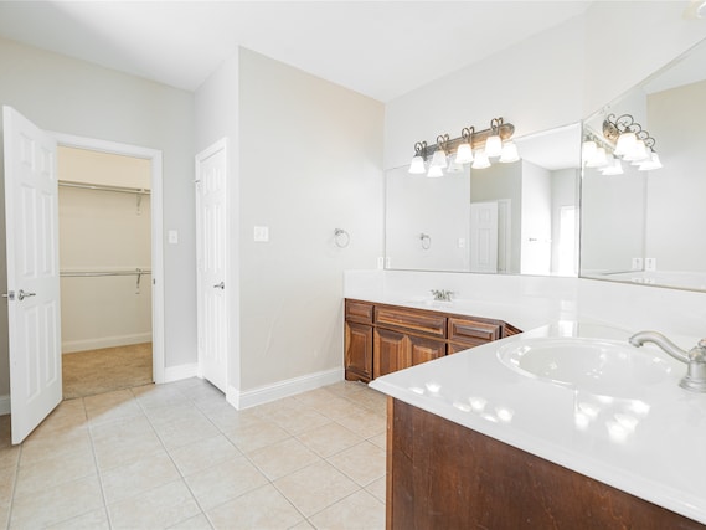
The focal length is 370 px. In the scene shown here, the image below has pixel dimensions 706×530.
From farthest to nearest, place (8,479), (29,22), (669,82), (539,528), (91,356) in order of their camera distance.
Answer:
1. (91,356)
2. (29,22)
3. (8,479)
4. (669,82)
5. (539,528)

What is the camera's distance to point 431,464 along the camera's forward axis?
2.74 ft

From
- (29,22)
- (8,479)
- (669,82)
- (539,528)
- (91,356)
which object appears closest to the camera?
(539,528)

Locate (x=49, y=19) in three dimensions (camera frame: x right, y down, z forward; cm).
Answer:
(-188, -152, 231)

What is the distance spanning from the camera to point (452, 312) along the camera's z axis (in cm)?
242

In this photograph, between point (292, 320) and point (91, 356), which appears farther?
point (91, 356)

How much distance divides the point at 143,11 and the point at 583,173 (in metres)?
2.77

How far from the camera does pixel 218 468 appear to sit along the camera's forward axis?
193cm

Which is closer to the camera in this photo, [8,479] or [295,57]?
[8,479]

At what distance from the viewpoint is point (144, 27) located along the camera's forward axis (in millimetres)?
2399

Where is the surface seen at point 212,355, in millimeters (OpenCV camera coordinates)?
(-1159, 749, 3096)

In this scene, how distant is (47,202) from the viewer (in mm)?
2555

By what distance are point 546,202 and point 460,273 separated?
32.6 inches

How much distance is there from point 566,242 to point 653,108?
91 cm

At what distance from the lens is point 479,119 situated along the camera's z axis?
2.78m

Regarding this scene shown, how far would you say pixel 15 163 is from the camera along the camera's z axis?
217 centimetres

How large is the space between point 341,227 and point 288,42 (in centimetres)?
142

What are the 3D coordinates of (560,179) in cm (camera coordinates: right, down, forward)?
(129, -53, 232)

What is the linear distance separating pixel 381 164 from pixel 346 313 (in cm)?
143

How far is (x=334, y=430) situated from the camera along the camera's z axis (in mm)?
2362

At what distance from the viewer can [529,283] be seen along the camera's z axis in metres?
2.50

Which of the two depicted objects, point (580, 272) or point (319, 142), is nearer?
point (580, 272)

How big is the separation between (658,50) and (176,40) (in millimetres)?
2720
